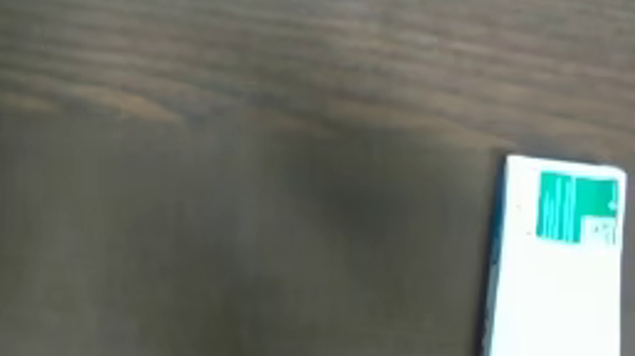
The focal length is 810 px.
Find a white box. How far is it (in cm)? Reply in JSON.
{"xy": [552, 332], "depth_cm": 31.7}
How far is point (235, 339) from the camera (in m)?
0.338
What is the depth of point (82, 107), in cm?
38.2
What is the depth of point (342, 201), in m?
0.365
